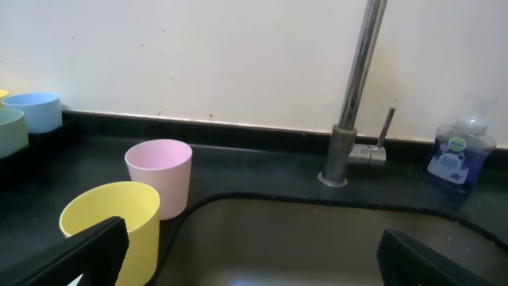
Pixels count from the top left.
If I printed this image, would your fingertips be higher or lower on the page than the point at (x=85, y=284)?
higher
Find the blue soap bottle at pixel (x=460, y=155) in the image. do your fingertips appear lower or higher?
lower
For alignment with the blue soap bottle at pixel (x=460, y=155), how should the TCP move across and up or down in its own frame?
32.1cm right, then 13.2cm down
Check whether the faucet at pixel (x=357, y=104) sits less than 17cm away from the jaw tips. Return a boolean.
false
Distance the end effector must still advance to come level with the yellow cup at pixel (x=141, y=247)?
approximately 7.8cm
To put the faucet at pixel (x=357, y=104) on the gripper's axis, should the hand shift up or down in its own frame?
down
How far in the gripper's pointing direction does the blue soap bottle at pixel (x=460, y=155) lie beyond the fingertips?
approximately 28.3cm
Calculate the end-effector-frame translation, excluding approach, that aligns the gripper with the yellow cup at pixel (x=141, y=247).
9.7cm left, then 10.7cm down
